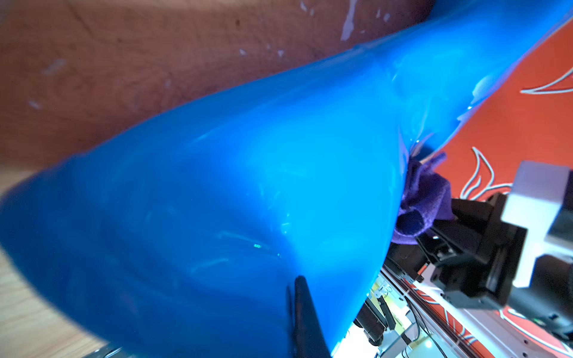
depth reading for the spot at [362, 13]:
14.1 centimeters
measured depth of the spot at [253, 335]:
8.7 centimeters
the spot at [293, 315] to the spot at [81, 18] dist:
11.6 centimeters
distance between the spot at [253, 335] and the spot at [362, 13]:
19.2 centimeters
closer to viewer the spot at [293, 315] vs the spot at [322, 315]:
The spot at [293, 315]
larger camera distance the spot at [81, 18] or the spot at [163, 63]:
The spot at [163, 63]
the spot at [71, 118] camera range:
7.0 centimeters
